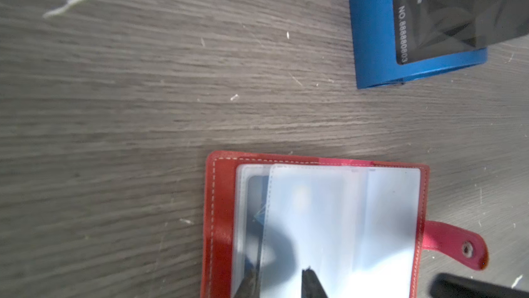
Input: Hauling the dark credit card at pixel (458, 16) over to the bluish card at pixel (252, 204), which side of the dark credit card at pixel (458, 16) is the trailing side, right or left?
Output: Right.
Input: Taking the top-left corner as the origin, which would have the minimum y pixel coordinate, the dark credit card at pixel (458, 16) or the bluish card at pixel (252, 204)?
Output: The dark credit card.
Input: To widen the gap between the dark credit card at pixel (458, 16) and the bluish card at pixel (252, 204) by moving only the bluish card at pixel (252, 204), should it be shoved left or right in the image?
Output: Left.
